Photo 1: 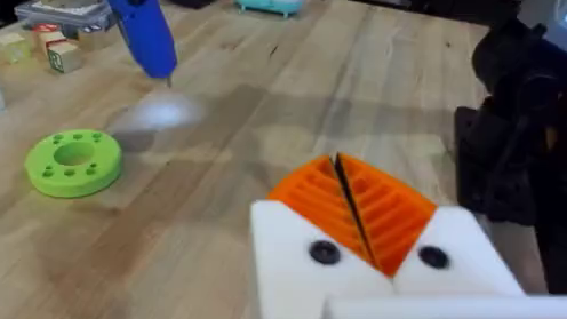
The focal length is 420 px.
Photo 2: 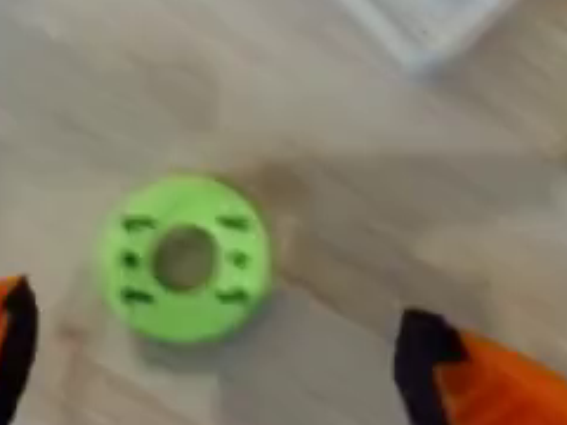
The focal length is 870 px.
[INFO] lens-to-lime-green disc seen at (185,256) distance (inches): 18.2
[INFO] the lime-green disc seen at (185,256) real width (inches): 3.4
